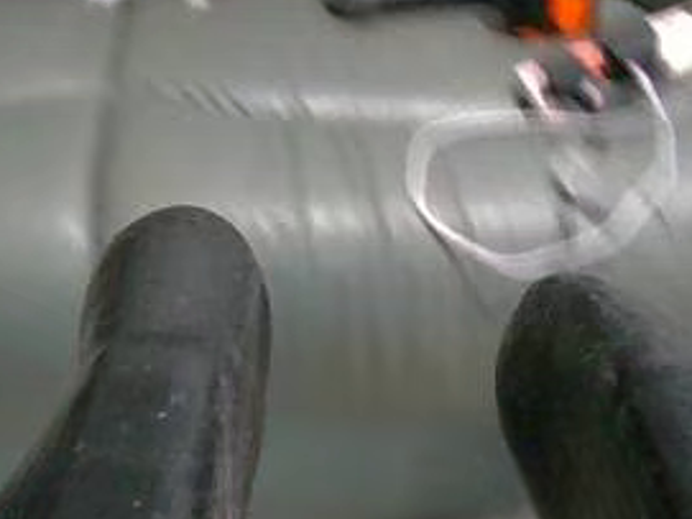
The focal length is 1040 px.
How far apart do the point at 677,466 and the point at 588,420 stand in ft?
0.044

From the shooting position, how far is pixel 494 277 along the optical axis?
28.48 inches

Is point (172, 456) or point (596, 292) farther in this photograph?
point (596, 292)

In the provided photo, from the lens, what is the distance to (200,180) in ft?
2.384

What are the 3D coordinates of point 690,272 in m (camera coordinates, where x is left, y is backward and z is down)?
(-0.246, -0.746, 0.009)

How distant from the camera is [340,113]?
854 mm

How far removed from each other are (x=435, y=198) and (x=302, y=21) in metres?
0.327

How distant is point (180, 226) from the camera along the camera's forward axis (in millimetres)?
96

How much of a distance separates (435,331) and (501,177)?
0.406ft

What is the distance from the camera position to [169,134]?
2.555ft

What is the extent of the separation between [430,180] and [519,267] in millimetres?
89

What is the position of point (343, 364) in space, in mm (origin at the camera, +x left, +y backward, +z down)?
(2, -732, 74)

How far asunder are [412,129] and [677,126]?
8.05 inches

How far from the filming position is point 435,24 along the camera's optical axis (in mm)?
992

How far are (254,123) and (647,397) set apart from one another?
0.748m

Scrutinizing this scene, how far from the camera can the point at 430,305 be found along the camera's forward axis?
722 millimetres

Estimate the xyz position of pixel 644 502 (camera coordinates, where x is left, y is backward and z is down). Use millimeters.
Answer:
(-19, -68, 16)

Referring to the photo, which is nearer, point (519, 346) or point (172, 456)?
point (172, 456)

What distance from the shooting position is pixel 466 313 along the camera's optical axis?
0.727 metres

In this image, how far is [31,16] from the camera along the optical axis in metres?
0.962
